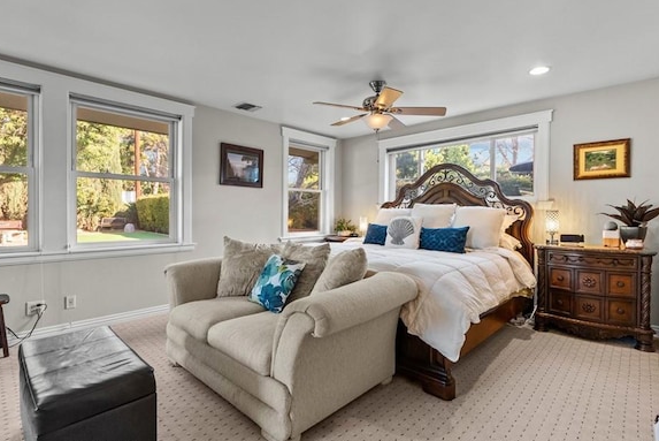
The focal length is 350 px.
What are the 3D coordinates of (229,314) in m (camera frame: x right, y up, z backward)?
(-0.64, -0.60, -2.29)

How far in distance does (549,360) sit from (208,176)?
392 centimetres

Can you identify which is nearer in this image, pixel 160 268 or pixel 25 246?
pixel 25 246

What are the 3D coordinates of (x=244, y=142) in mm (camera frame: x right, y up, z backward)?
(-1125, 1037, -4692)

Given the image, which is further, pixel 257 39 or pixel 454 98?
pixel 454 98

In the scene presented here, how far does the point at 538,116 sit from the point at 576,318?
2.16 metres

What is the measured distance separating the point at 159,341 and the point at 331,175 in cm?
363

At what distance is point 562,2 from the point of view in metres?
2.12

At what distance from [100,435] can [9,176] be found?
2.77 m

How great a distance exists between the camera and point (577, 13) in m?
2.22

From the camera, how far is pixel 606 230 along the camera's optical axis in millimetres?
3286

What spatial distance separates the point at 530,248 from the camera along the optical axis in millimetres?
3886

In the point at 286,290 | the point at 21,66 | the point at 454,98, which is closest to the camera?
the point at 286,290

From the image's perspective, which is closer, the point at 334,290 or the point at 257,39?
the point at 334,290

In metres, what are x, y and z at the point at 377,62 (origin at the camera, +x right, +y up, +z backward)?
(0.41, 1.33, -2.96)

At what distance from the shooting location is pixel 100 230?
11.9 feet

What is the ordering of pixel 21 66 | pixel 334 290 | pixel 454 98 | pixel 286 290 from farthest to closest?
pixel 454 98, pixel 21 66, pixel 286 290, pixel 334 290

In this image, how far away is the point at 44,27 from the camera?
97.2 inches

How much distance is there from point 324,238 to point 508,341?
10.3 ft

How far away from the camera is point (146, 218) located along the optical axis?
3971 millimetres

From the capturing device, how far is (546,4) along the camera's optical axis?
2130 millimetres

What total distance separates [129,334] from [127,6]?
271 centimetres

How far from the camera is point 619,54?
2801 mm
